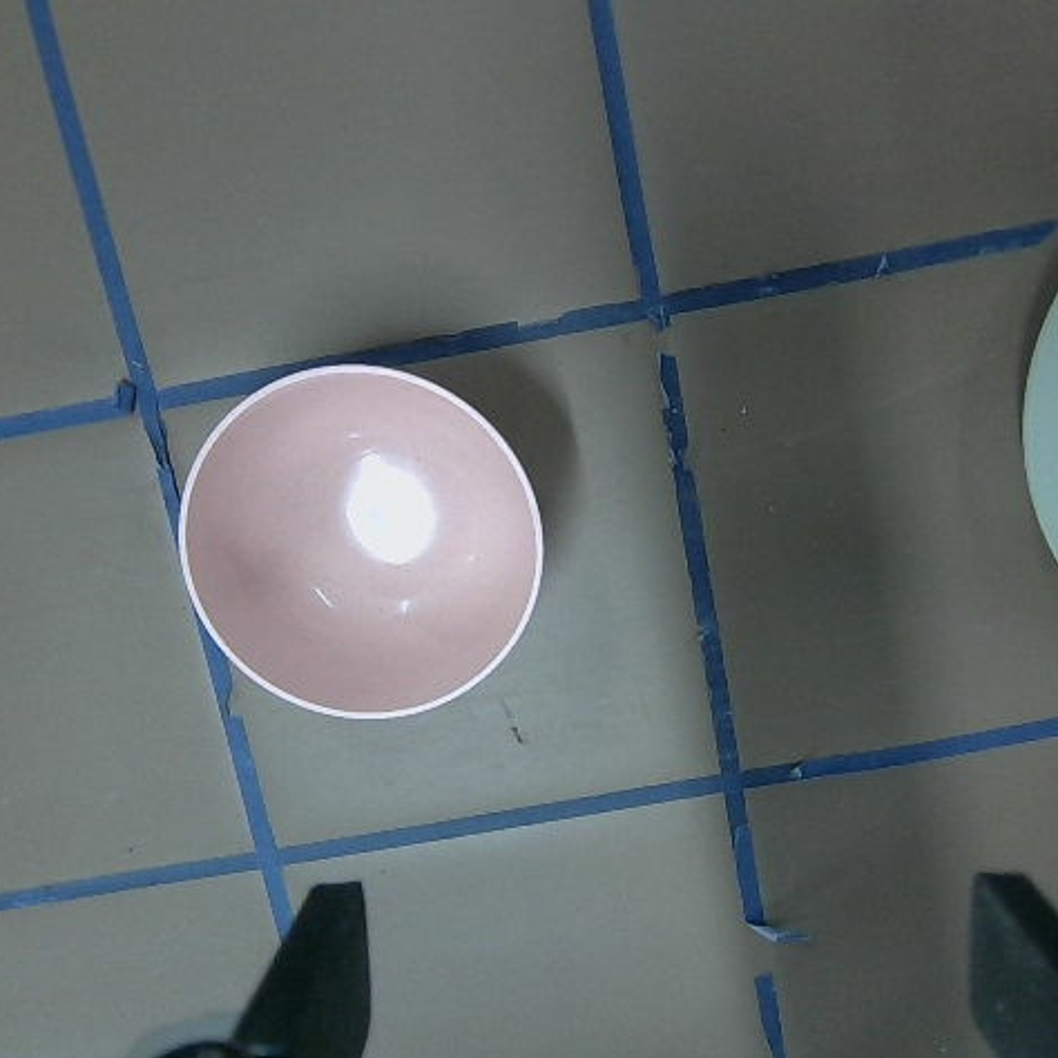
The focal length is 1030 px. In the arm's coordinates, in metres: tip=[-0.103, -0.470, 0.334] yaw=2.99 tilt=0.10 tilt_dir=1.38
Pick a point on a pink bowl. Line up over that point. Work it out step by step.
Pink bowl: pixel (360, 523)
Going straight down, the gripper lands at: (610, 514)
Gap right in the image ≈ -0.117 m
Gap up in the image ≈ -0.002 m
Image right, in the arm's axes = (cos(yaw), sin(yaw)) = (cos(2.99), sin(2.99)) = (-0.989, 0.151)
Image up, in the arm's axes = (-sin(yaw), cos(yaw)) = (-0.151, -0.989)
Move = gap right × image right + gap up × image up = -0.117 × (-0.989, 0.151) + (-0.002) × (-0.151, -0.989) = (0.116, -0.016) m
Target = tip + move = (-0.103, -0.470) + (0.116, -0.016) = (0.013, -0.486) m
Length of the move = √(0.116² + (-0.016)²) = 0.117 m
Lined up to begin with (within 0.02 m)? 0.117 ≥ 0.02, so no
